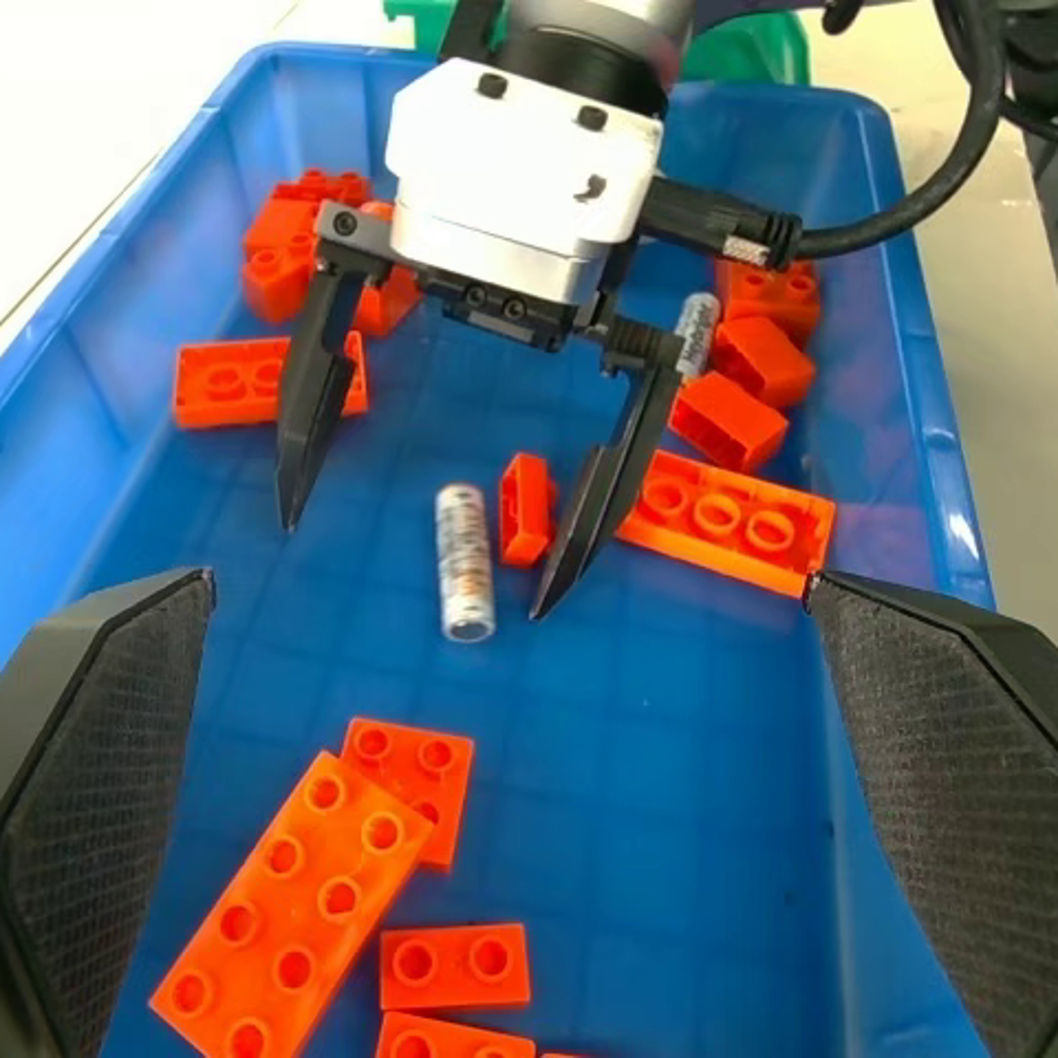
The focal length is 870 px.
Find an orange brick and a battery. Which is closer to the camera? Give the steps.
Orange brick: at (263, 968), depth ≈ 16.5 cm
Battery: at (463, 545), depth ≈ 23.3 cm
Comparison: 16.5 < 23.3
Answer: orange brick
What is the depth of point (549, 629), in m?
0.229
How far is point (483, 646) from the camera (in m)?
0.227
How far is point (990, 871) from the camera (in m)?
0.069
